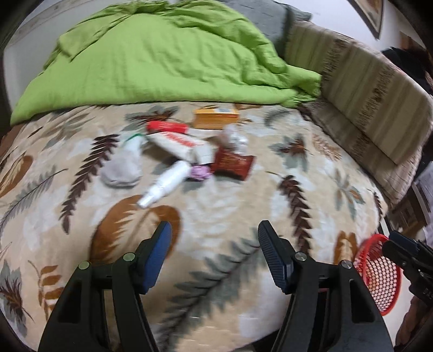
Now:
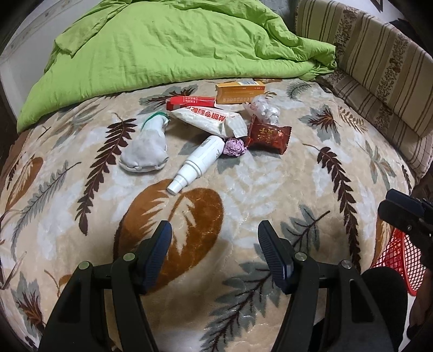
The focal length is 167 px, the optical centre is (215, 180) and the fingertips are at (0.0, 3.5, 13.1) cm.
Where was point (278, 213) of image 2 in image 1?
[229, 233]
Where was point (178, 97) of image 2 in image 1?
[157, 120]
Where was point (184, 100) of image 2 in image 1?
[160, 126]
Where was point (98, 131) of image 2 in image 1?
[85, 142]
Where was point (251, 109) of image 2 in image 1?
[222, 136]
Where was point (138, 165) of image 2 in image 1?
[115, 180]
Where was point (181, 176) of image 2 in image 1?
[149, 194]
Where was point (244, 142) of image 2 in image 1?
[210, 168]
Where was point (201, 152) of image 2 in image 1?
[170, 174]
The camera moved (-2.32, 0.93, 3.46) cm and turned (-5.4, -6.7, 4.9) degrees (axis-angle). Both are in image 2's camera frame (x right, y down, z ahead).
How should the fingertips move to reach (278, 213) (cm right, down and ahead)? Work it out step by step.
Same point in image 1: (229, 233)
Lens distortion: too large to triangulate
Estimated depth: about 18.2 cm
Right of the camera: about 7.3 cm
Down from the camera: about 3.9 cm
From the fingertips = (right, down, depth) - fingertips = (7.3, 3.9, 18.2) - (0.0, 3.5, 13.1) = (7.3, 0.4, 5.1) cm
Between the fingers? no
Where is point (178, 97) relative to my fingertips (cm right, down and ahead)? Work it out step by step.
Same point in image 1: (157, 120)
Lens distortion: too large to triangulate
Estimated depth: about 22.7 cm
Right of the camera: about -5.6 cm
Down from the camera: about -12.6 cm
From the fingertips = (right, down, depth) - fingertips = (-5.6, -12.6, 22.7) - (0.0, 3.5, 13.1) = (-5.6, -16.1, 9.6) cm
Between the fingers? no
